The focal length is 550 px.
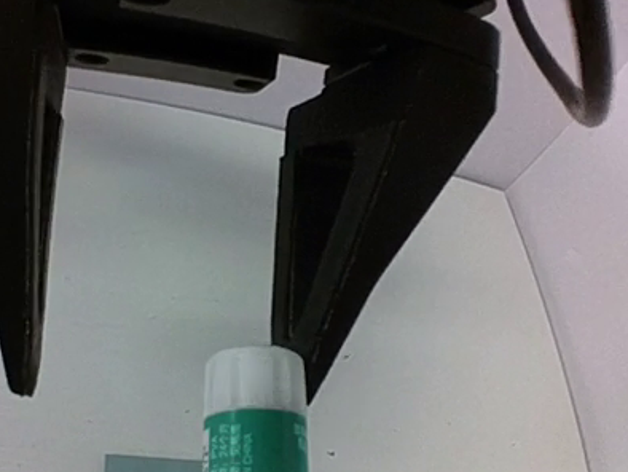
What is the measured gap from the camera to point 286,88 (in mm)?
621

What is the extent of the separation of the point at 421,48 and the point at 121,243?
433 millimetres

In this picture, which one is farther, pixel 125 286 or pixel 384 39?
pixel 125 286

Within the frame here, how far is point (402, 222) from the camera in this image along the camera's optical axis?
0.10 meters

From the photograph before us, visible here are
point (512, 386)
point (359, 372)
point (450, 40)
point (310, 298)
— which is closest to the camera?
point (450, 40)

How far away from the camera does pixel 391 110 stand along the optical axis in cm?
10.0

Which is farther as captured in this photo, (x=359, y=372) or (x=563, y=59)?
(x=563, y=59)

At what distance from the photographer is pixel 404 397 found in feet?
1.68

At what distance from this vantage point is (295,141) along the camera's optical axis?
5.56 inches

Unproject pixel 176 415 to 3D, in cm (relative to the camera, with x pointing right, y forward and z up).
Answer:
(-10.8, 40.7, -14.1)

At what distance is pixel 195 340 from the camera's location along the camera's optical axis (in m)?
0.45

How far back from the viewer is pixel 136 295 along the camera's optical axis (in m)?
0.46

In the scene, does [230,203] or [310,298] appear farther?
[230,203]

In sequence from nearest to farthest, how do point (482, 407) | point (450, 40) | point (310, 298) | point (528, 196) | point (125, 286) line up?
point (450, 40), point (310, 298), point (125, 286), point (482, 407), point (528, 196)

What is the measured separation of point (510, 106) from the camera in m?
0.68

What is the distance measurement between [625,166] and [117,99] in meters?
0.62

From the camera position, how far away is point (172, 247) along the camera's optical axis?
50.0 cm

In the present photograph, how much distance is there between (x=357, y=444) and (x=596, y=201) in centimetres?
45.0

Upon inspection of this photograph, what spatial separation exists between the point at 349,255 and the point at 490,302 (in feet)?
1.92

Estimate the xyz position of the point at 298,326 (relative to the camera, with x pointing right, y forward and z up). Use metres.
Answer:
(-0.003, 0.119, -0.020)

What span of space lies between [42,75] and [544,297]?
2.438ft

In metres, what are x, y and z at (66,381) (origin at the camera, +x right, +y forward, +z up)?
(-0.191, 0.383, -0.111)

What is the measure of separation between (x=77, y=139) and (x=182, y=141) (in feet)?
0.38
